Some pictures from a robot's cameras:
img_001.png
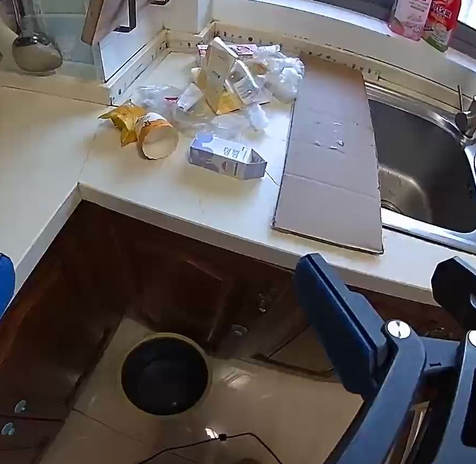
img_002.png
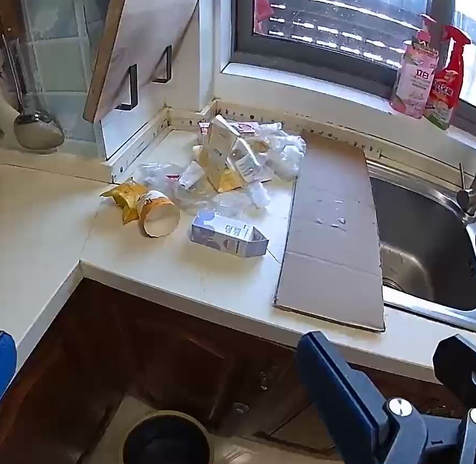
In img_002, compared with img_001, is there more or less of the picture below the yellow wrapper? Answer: less
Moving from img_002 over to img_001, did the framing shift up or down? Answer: down
